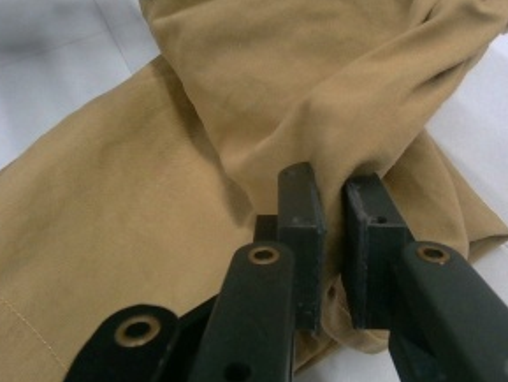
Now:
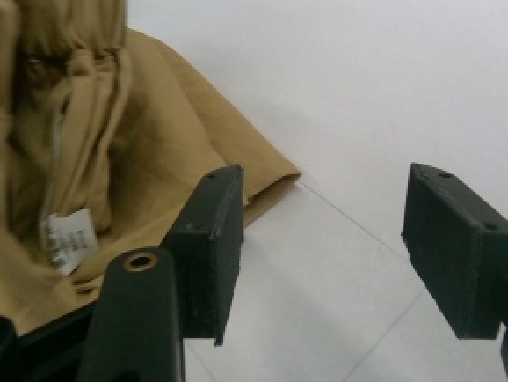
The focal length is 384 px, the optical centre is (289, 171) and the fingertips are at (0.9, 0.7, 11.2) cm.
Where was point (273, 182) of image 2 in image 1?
[478, 239]
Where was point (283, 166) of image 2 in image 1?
[493, 225]
